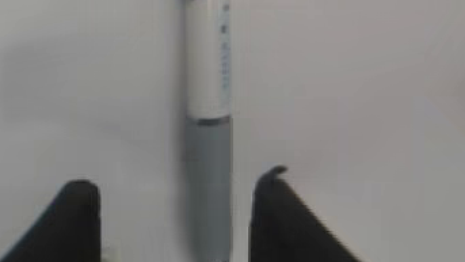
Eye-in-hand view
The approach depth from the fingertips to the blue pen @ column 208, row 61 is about 6cm.
